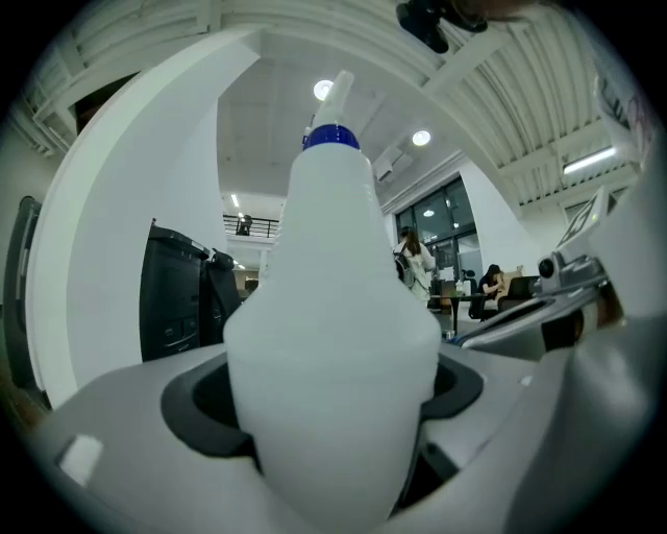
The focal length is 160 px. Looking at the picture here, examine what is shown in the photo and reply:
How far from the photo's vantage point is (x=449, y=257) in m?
4.313

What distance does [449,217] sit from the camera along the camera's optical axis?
430.3 centimetres

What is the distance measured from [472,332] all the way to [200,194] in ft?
9.251

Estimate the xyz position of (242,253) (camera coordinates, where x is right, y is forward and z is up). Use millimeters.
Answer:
(-3316, 5270, 436)

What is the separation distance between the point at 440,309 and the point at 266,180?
793.6 cm

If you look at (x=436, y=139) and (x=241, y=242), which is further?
(x=241, y=242)

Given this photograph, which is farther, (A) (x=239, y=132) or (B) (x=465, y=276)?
(A) (x=239, y=132)

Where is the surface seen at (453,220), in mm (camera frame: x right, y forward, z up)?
(3868, 4223, 1456)

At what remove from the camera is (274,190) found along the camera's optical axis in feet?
19.324

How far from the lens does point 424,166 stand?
4.371 m

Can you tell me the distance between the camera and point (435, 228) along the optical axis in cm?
486.7

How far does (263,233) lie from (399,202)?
5500 millimetres

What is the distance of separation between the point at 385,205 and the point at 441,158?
9.364 ft

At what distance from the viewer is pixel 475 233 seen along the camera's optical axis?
354.8 centimetres

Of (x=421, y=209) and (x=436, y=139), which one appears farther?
(x=421, y=209)

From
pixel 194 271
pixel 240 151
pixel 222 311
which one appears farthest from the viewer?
pixel 240 151

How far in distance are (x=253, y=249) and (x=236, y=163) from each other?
324.7cm

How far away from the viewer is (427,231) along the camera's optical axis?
5147 mm

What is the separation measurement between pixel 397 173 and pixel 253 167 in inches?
205.62

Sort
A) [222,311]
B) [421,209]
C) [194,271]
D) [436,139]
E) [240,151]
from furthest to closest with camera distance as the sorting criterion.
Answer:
[421,209] > [240,151] > [436,139] > [222,311] > [194,271]

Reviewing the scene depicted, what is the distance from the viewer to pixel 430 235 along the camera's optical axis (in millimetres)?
5014

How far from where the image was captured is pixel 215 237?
7.973ft

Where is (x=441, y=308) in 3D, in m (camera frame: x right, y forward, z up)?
(3.691, 4.664, -1.447)
